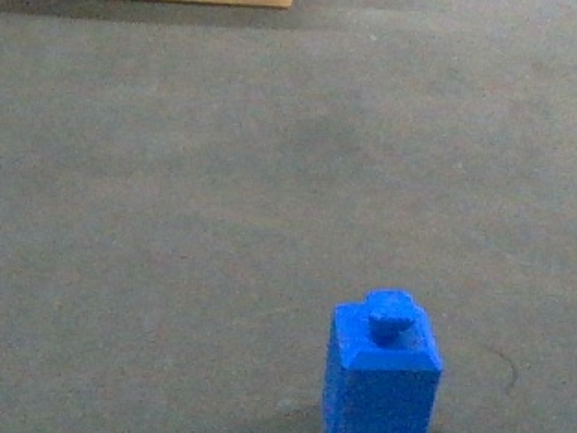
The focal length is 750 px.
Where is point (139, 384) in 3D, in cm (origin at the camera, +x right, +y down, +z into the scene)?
(-8.4, 9.5, 41.5)

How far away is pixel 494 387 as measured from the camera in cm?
43.3

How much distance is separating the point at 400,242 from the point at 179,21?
2.039 feet

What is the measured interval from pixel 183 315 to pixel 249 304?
0.146ft

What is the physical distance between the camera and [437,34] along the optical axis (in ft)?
3.57

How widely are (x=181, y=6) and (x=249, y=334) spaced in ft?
2.59

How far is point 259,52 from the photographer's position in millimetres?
960

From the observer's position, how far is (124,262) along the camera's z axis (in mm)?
520

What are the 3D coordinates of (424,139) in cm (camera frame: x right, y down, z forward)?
(13.4, -7.6, 74.8)

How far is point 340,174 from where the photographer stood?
666 mm

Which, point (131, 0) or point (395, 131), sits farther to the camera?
point (131, 0)

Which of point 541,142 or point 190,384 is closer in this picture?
point 190,384

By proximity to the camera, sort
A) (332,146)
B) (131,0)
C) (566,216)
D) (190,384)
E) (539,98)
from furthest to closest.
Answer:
1. (131,0)
2. (539,98)
3. (332,146)
4. (566,216)
5. (190,384)

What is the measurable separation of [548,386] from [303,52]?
24.84 inches

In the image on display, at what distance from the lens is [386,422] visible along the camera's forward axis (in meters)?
0.35

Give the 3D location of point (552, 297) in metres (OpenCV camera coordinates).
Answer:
(0.178, 0.056, 0.516)

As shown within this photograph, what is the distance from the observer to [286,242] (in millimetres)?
559

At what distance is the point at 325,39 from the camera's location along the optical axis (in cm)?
102.6

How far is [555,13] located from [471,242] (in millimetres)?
794

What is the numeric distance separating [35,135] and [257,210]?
0.823ft

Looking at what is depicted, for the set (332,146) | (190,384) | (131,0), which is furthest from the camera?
(131,0)

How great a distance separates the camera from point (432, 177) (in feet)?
2.20

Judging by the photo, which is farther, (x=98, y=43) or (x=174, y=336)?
(x=98, y=43)
